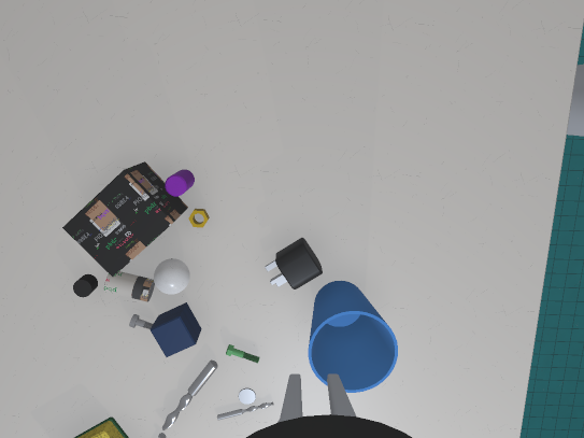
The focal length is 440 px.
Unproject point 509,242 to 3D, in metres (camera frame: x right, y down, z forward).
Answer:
(0.250, 0.026, 0.518)

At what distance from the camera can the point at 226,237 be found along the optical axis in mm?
511

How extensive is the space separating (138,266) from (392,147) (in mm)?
321

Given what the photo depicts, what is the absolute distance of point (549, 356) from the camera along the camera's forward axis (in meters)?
1.340

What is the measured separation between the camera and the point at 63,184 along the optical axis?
49.2 centimetres

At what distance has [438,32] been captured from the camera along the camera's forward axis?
0.460 meters

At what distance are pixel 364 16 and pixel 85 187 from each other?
0.357 m

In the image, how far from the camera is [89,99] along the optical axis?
470 millimetres

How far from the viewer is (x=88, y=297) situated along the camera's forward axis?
1.726 ft

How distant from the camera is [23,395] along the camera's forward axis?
21.92 inches

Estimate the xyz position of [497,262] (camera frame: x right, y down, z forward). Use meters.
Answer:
(0.238, 0.049, 0.524)

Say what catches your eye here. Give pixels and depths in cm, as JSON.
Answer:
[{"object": "nut", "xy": [199, 223], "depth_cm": 50.1}, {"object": "plug", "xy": [296, 265], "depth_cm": 47.8}, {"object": "ball", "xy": [171, 276], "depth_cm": 48.1}, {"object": "block", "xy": [175, 329], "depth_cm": 49.6}, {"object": "box", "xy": [125, 217], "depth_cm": 43.3}, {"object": "cylinder", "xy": [180, 182], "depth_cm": 44.9}]

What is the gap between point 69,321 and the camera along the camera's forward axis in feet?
1.749

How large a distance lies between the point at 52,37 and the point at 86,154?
4.97 inches
